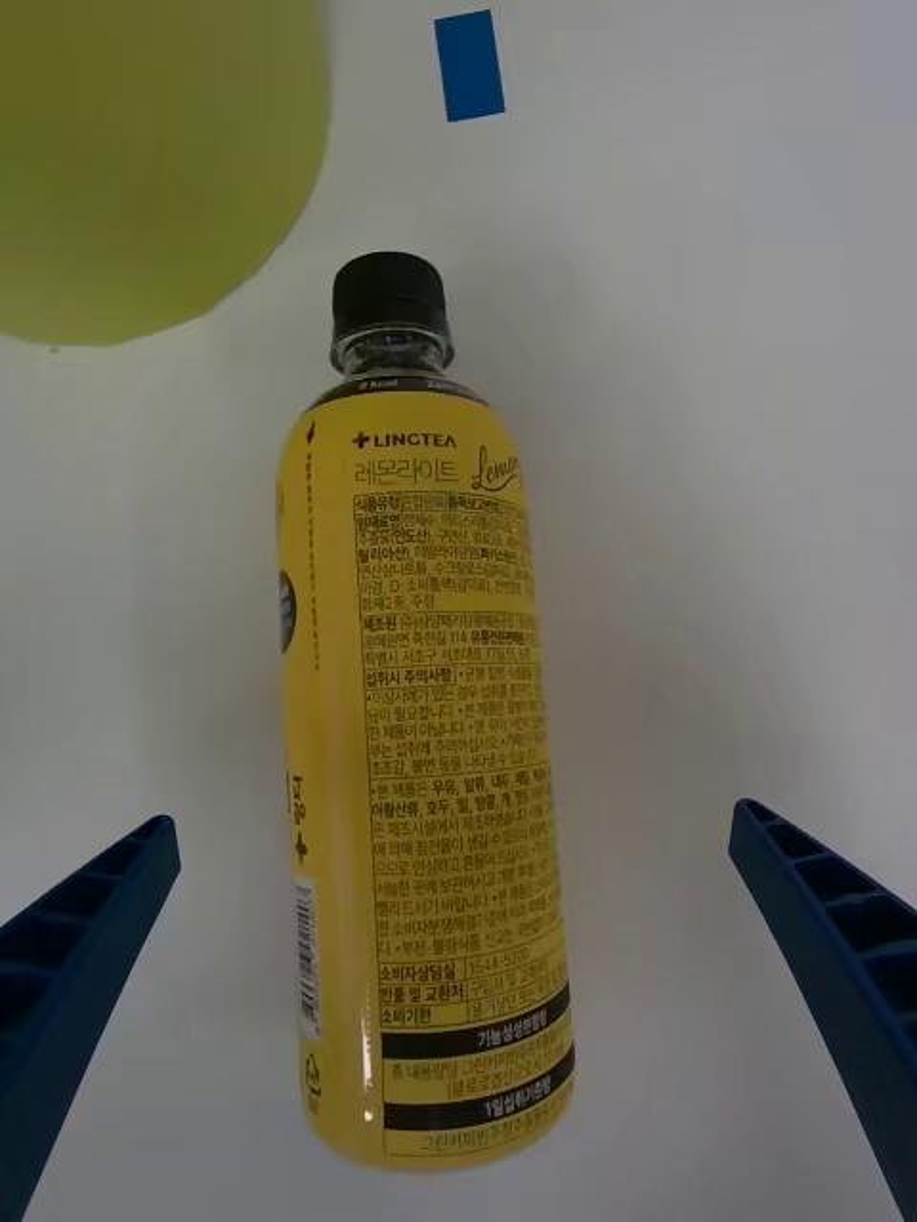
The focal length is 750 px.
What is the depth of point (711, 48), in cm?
23.8
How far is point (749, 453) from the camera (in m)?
0.22
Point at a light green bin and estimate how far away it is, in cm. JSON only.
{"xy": [134, 155], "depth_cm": 17.4}
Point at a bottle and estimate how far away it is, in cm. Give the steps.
Location: (430, 764)
Endpoints: (397, 253), (443, 1169)
Size in the image = sqrt((443 - 397)**2 + (1169 - 253)**2) = 917 px
Real size ~ 20.4 cm
Depth = focal length * real size / size in the image = 750 * 20.4 / 917 = 16.7 cm
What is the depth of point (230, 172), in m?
0.20
